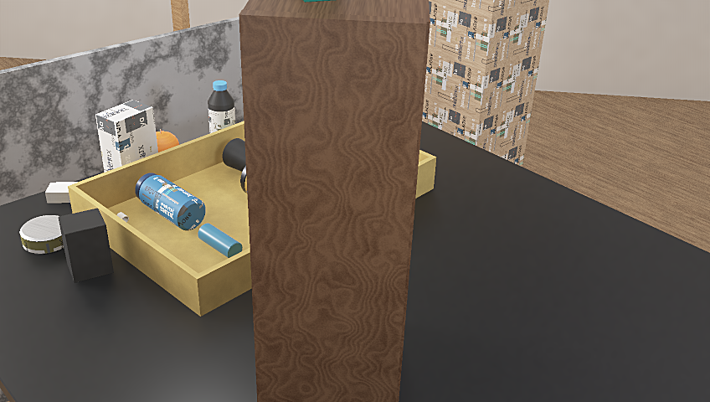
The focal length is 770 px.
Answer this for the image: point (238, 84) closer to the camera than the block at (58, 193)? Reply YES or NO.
NO

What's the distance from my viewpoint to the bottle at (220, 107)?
approx. 171 centimetres

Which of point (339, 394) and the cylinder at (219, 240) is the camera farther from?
the cylinder at (219, 240)

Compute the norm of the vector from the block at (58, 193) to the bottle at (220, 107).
approx. 40 centimetres

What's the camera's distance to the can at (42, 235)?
approx. 136 centimetres

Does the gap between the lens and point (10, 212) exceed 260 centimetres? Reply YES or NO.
NO

